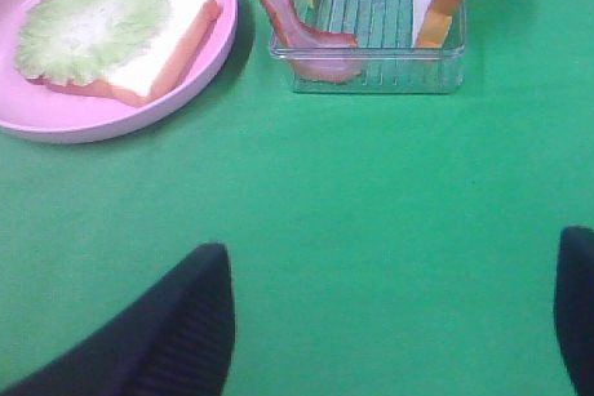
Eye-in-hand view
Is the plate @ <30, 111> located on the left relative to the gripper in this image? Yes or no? yes
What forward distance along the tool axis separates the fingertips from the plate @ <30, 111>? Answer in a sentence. In the gripper's forward direction, the gap from the tips to the plate @ <30, 111> measures 13.4 inches.
